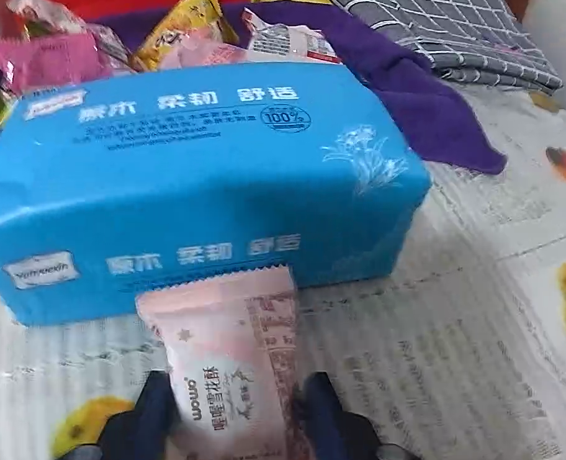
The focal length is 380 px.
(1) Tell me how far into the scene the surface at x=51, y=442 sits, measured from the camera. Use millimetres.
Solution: 96 mm
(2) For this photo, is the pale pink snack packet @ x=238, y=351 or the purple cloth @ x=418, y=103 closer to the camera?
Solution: the pale pink snack packet
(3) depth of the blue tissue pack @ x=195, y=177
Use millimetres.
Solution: 105 mm
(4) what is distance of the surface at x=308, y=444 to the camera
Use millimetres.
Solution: 102 mm
